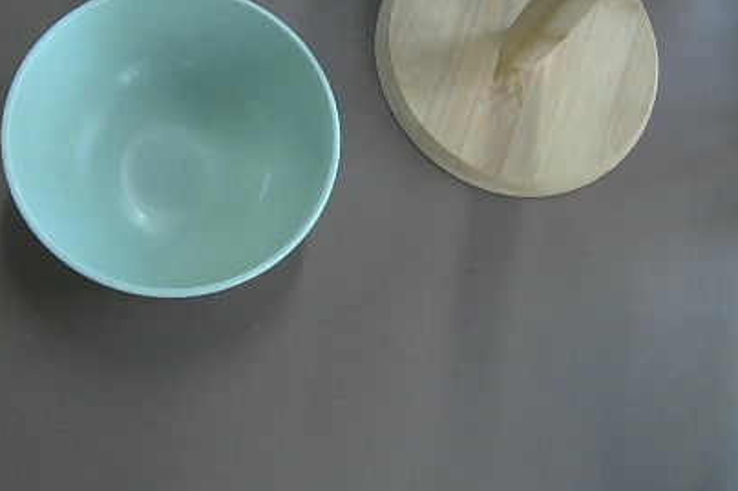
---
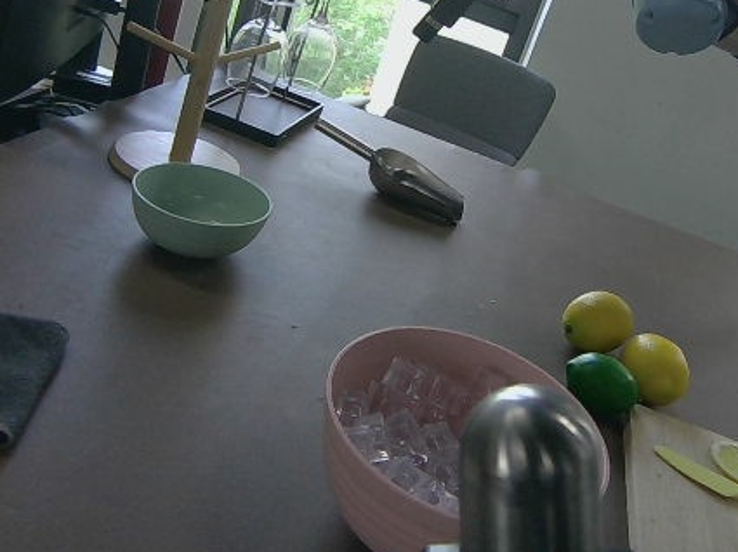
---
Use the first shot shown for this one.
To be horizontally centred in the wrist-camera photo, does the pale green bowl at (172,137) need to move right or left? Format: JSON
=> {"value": "right"}
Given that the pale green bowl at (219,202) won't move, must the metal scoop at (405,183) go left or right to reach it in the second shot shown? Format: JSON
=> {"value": "left"}
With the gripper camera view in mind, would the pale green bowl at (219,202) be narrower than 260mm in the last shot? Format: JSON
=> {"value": true}
